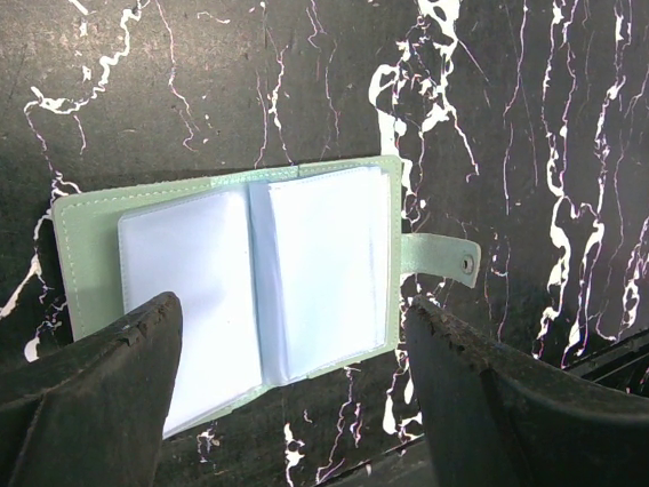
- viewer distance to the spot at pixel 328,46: 217 mm.
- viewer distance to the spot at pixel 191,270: 193 mm.
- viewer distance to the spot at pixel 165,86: 183 mm.
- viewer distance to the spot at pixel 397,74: 240 mm.
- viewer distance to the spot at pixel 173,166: 190 mm.
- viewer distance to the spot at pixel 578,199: 343 mm.
